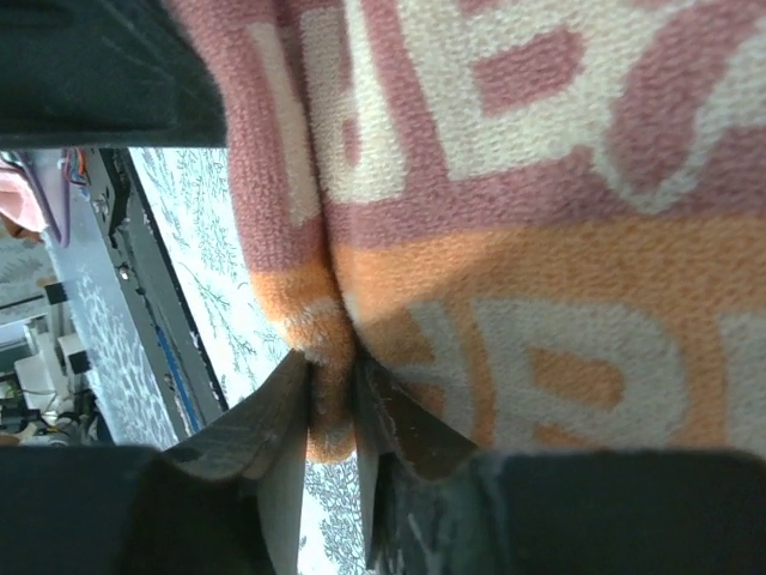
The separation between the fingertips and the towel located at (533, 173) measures 8.4 cm.
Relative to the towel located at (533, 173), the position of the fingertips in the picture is lower.
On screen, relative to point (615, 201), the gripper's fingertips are lower.
